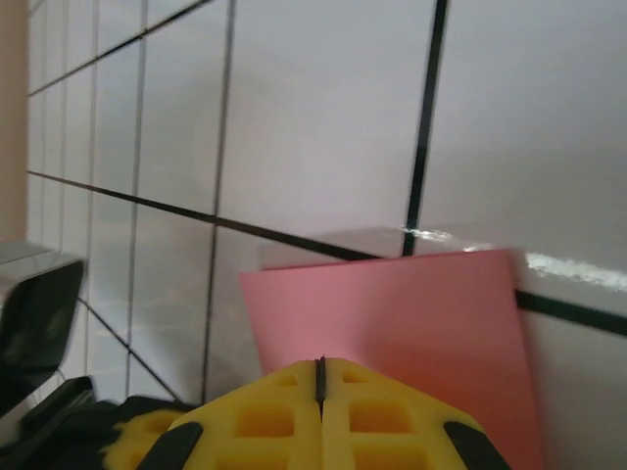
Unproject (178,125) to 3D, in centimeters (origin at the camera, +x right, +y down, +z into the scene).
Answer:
(-6.9, -5.9, 19.9)

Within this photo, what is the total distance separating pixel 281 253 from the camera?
141mm

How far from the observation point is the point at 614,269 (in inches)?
2.84

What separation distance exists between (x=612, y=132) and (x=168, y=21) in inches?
8.37

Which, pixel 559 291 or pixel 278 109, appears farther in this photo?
pixel 278 109

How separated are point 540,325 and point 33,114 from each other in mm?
604

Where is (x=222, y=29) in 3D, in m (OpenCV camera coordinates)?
(-0.039, -0.091, 0.168)

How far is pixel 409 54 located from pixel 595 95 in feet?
0.150

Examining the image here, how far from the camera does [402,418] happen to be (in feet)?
0.227

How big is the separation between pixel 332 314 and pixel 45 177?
0.467 metres

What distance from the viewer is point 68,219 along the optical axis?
0.371 m

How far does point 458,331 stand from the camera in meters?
0.092

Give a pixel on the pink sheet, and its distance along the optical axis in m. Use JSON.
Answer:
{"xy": [411, 314], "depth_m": 0.100}

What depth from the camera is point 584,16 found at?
0.245 ft

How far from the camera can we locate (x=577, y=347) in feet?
0.251

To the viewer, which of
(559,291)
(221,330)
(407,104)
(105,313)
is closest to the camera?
(559,291)

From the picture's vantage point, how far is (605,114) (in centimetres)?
7.3

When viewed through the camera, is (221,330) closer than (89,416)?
No
